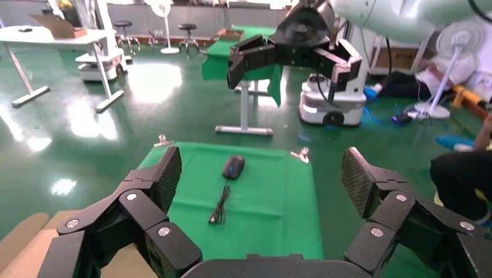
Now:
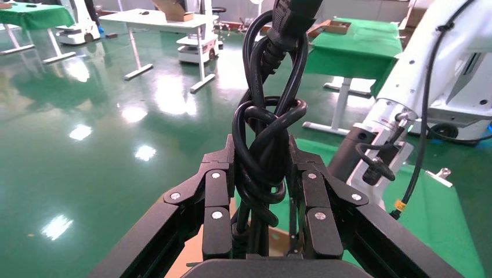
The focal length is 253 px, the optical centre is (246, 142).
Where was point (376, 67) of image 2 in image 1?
[266, 68]
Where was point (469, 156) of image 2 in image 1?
[355, 135]
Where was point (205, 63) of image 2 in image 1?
[112, 80]
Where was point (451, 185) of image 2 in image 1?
[308, 160]
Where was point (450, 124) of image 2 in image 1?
[337, 112]
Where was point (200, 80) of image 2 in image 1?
[106, 99]
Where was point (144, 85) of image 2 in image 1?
[40, 110]
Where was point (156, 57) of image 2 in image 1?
[54, 78]
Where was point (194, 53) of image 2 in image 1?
[97, 71]
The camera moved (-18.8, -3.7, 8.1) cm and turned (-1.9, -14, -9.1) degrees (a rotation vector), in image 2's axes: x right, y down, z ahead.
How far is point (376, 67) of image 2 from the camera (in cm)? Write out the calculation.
Match in image 1: (266, 68)
Lens distortion: small
Corrected for the turn = (266, 68) rotated by (1.9, 14, 9.1) degrees = (344, 64)
Parallax in x = 344 − 376 = -32 px
Pixels from centre = 344 − 246 = 98 px
Depth = (focal length × move right − pixels from centre × move ahead) ÷ parallax = (253 × (-18.8) − 98 × 8.1) ÷ (-32) = (-4756.4 − 793.8) ÷ (-32) = -5550.2 ÷ (-32) = 173.4 cm
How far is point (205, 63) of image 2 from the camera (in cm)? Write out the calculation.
Match in image 1: (112, 80)
Lens distortion: small
Corrected for the turn = (112, 80) rotated by (1.9, 14, 9.1) degrees = (193, 63)
Parallax in x = 193 − 205 = -12 px
Pixels from centre = 193 − 246 = -53 px
Depth = (focal length × move right − pixels from centre × move ahead) ÷ parallax = (253 × (-18.8) − (-53) × 8.1) ÷ (-12) = (-4756.4 − (-429.3)) ÷ (-12) = -4327.1 ÷ (-12) = 360.6 cm
